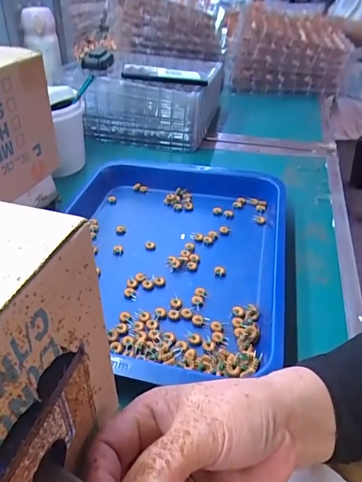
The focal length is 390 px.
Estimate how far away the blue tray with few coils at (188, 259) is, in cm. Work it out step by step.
Edge pixels: (176, 165), (176, 384)
True size ≈ 27.7 cm
Apparent size = 384 - 165 = 219 px
Distance from the camera = focal length · true size / apparent size = 390 · 27.7 / 219 = 49.3 cm
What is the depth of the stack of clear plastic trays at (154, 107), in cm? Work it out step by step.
Edge pixels: (85, 101), (219, 101)
True size ≈ 26.6 cm
Apparent size = 219 - 85 = 134 px
Distance from the camera = focal length · true size / apparent size = 390 · 26.6 / 134 = 77.4 cm
